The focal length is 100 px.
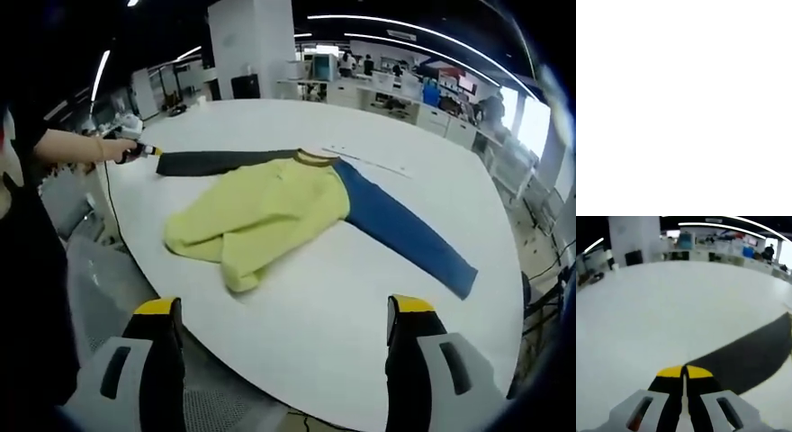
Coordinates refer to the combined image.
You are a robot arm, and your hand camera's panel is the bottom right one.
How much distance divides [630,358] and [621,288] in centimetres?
41.9

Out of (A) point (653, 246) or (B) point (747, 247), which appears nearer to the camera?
(B) point (747, 247)

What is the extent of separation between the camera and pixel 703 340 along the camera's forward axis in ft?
0.704

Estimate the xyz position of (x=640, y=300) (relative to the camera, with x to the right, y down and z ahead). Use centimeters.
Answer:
(-15.2, -8.1, 33.7)

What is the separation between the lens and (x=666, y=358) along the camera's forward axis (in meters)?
0.188

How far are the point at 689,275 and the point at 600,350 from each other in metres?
0.498

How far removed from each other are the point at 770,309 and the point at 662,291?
41.8cm

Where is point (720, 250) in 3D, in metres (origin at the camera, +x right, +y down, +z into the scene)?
(0.754, -1.508, 1.650)

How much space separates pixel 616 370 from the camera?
6.41 inches

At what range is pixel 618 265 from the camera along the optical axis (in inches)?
32.08

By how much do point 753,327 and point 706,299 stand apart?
0.566 ft

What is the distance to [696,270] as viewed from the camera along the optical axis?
0.566 meters

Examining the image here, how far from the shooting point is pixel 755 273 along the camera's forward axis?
2.079 ft

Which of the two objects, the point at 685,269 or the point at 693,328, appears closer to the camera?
the point at 693,328

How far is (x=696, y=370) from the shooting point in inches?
3.76

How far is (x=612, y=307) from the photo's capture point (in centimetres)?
32.4

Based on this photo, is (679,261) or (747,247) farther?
(747,247)

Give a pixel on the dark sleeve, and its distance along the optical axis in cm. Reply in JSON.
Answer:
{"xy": [743, 359], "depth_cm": 15.8}
